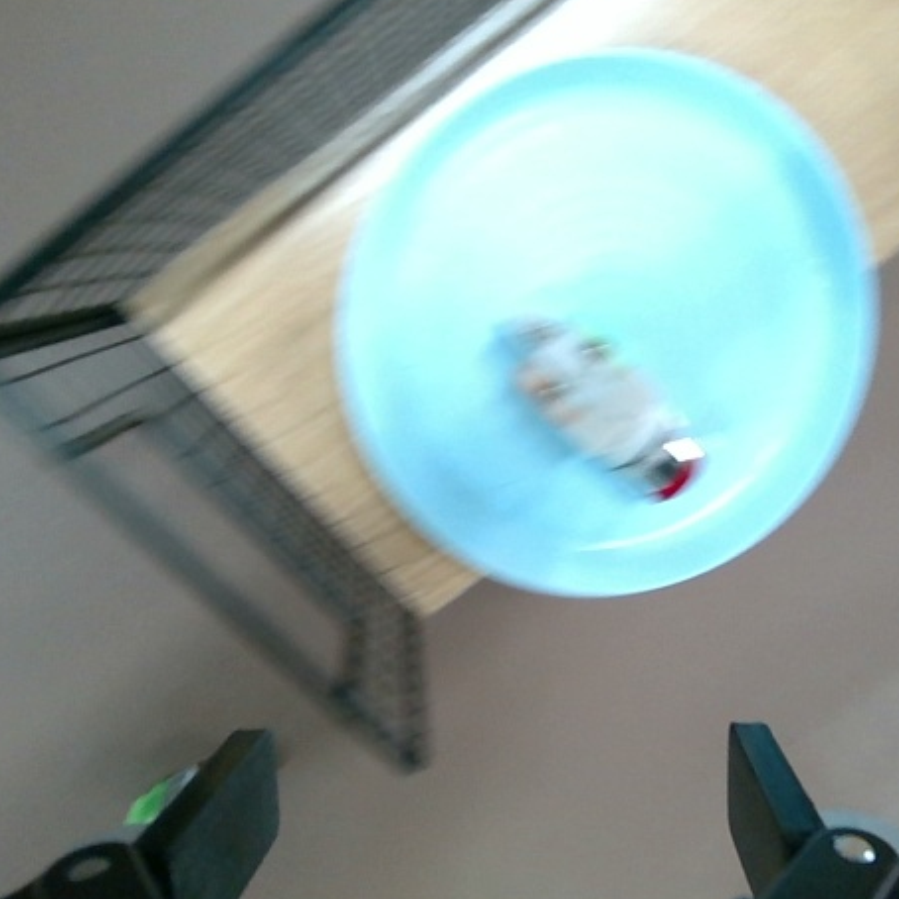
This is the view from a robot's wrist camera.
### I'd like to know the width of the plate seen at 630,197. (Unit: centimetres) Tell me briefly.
Edge to edge, the plate seen at 630,197 spans 18.7 cm.

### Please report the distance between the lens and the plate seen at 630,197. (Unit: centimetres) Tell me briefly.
In this image, the depth of the plate seen at 630,197 is roughly 26.8 cm.

